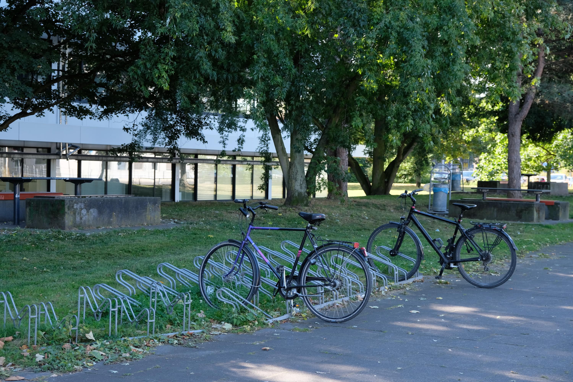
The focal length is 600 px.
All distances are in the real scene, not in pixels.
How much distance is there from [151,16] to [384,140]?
8193 mm

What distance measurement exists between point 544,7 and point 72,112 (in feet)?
47.9

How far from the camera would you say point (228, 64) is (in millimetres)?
14156

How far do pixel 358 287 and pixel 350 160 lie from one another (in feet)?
79.7

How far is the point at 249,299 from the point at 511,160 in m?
20.8

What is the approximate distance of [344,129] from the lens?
16375 mm

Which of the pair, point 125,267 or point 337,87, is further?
point 337,87

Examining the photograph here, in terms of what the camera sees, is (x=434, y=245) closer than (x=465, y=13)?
Yes

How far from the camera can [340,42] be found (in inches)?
600

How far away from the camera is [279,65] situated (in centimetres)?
1394

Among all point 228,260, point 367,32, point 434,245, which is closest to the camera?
point 228,260

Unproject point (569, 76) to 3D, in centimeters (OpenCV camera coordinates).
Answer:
(1294, -524, 2725)

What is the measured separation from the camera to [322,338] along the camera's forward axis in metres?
5.21

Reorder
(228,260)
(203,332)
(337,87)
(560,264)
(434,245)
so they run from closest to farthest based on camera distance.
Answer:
(203,332) → (228,260) → (434,245) → (560,264) → (337,87)

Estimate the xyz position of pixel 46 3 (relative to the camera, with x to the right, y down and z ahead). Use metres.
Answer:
(-6.15, -4.82, 15.27)

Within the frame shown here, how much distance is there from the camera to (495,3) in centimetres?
1463

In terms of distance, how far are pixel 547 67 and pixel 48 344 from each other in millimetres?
26856

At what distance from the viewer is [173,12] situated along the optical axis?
468 inches

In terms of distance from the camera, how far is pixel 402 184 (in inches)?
2702

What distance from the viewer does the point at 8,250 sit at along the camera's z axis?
9.98 m

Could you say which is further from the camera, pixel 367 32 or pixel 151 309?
pixel 367 32

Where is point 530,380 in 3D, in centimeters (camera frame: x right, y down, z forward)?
(171, 133, 418)

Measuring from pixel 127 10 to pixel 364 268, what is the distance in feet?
30.3
